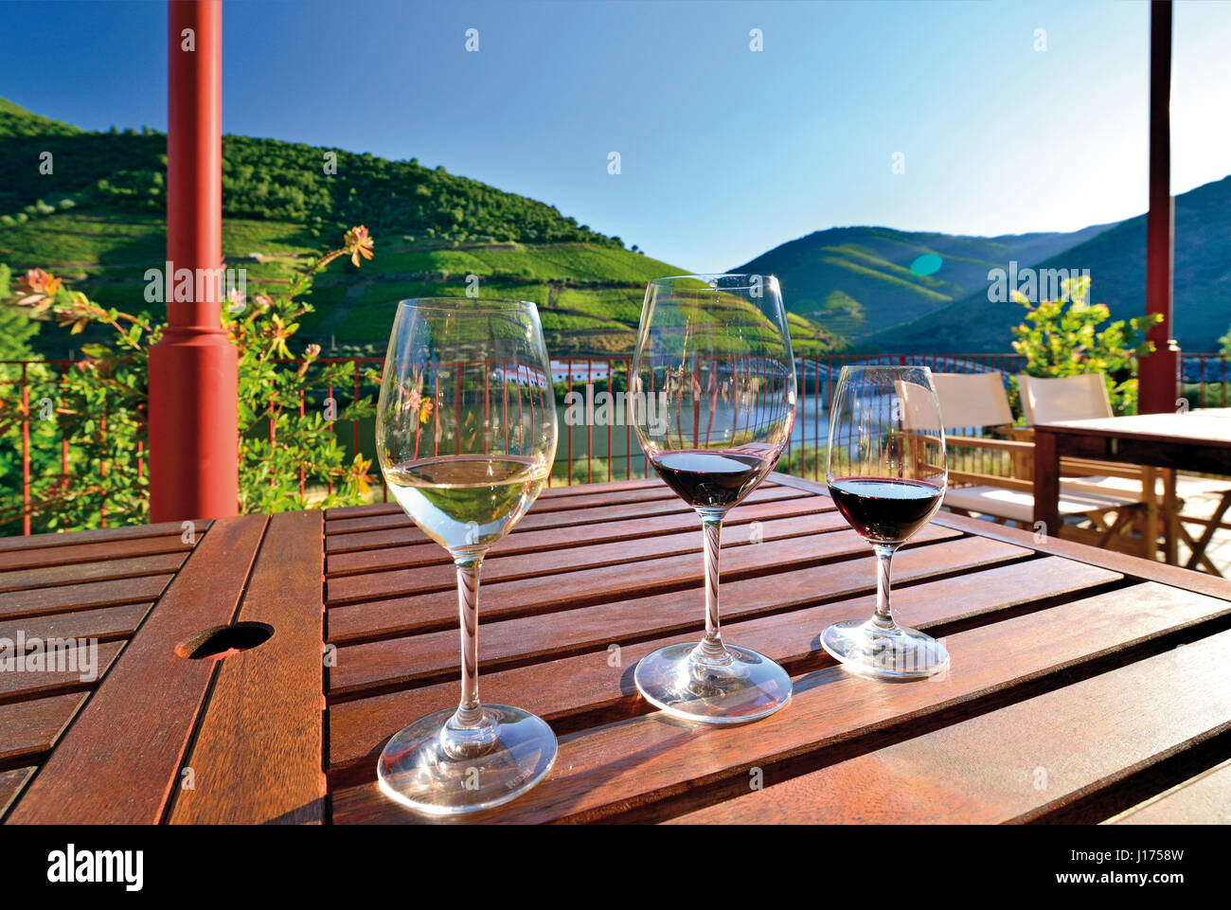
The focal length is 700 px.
1. Estimate how far from the lens the wine glass with white wine at (468, 508) is. Reply in plain English.
The camera's distance to the wine glass with white wine at (468, 508) comes out to 295 millimetres.
2. How far into the scene is the wine glass with red wine at (714, 459), counting from the camera? Reply in plain English.
The camera's distance to the wine glass with red wine at (714, 459) comes out to 343 millimetres.
3. What depth does the camera see the point at (459, 415) at? Reply in plain English.
The depth of the point at (459, 415) is 297 millimetres.
4. I'd like to know which is nearer the camera: the point at (411, 389) or the point at (767, 313). Reply in plain English.
In the depth comparison of the point at (411, 389) and the point at (767, 313), the closer one is the point at (411, 389).
5. What distance separates the point at (481, 367) from the camera? Reply in plain English.
In this image, the depth of the point at (481, 367) is roughly 298 millimetres.
